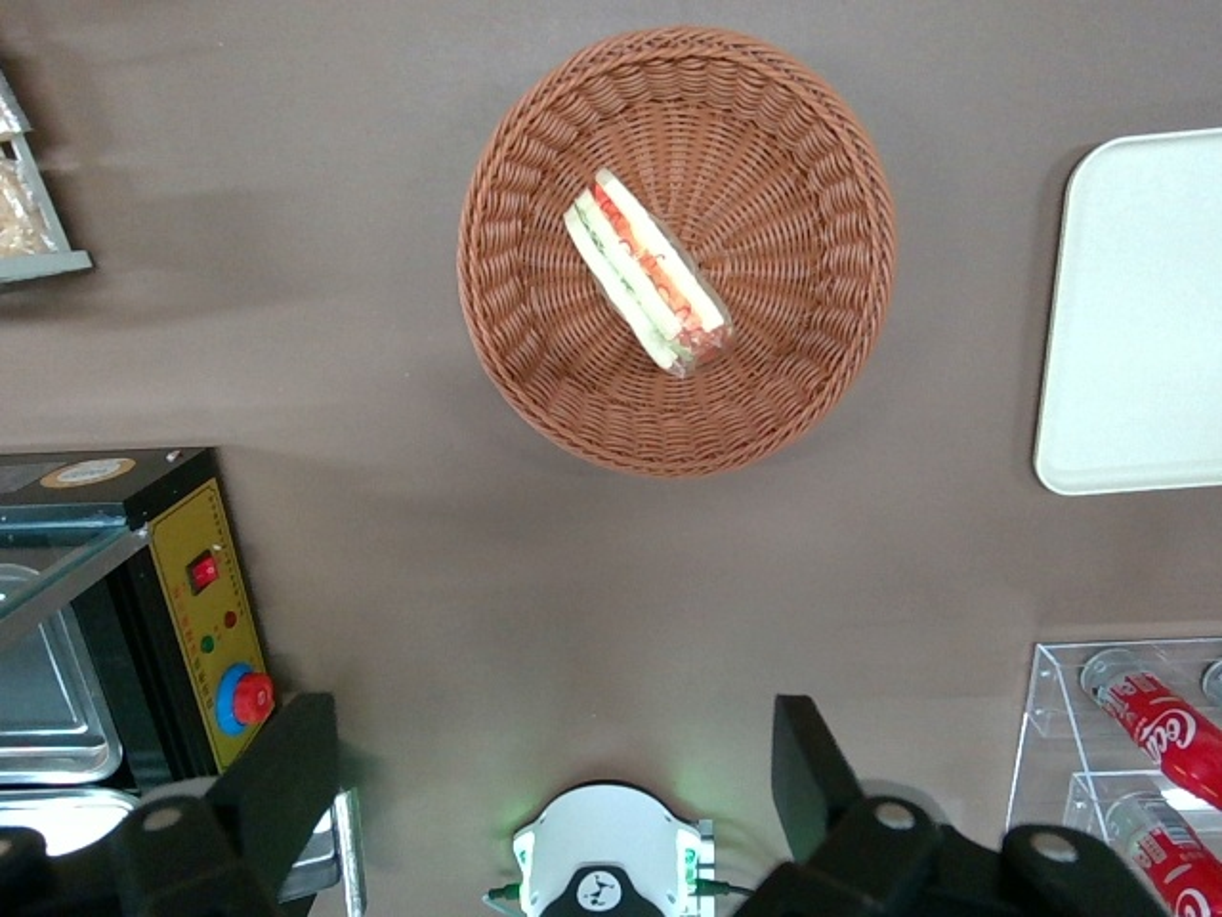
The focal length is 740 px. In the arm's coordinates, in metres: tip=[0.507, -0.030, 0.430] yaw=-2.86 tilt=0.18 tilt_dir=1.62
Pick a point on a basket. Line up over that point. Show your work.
Basket: at (518, 287)
Where the gripper would land: (618, 352)
Gap right in the image ≈ -0.072 m
Gap up in the image ≈ 0.049 m
Image right, in the arm's axes = (cos(yaw), sin(yaw)) = (cos(-2.86), sin(-2.86)) = (-0.961, -0.278)
Image up, in the arm's axes = (-sin(yaw), cos(yaw)) = (0.278, -0.961)
Move = gap right × image right + gap up × image up = -0.072 × (-0.961, -0.278) + 0.049 × (0.278, -0.961) = (0.083, -0.027) m
New position = tip + move = (0.507, -0.030) + (0.083, -0.027) = (0.590, -0.057) m
Distance to move = √(0.083² + (-0.027)²) = 0.087 m
Lined up to begin with (within 0.02 m)? 0.087 ≥ 0.02, so no
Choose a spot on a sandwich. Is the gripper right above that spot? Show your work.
Sandwich: at (650, 268)
Where the gripper would land: (618, 352)
Gap right in the image ≈ 0.023 m
Gap up in the image ≈ 0.067 m
Image right, in the arm's axes = (cos(yaw), sin(yaw)) = (cos(-2.86), sin(-2.86)) = (-0.961, -0.278)
Image up, in the arm's axes = (-sin(yaw), cos(yaw)) = (0.278, -0.961)
Move = gap right × image right + gap up × image up = 0.023 × (-0.961, -0.278) + 0.067 × (0.278, -0.961) = (-0.003, -0.071) m
New position = tip + move = (0.507, -0.030) + (-0.003, -0.071) = (0.504, -0.101) m
Distance to move = √((-0.003)² + (-0.071)²) = 0.071 m
Lined up (within 0.02 m)? 0.071 ≥ 0.02, so no
